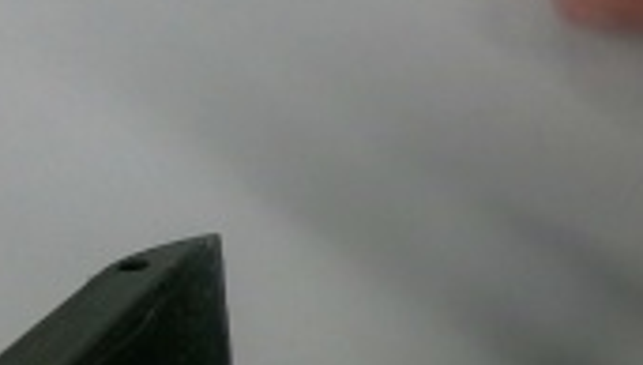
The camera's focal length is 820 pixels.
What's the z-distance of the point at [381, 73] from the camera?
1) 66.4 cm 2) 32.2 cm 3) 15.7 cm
3)
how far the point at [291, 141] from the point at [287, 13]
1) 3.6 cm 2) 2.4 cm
2)
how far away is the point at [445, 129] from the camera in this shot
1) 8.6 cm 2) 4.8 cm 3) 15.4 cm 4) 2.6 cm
3)
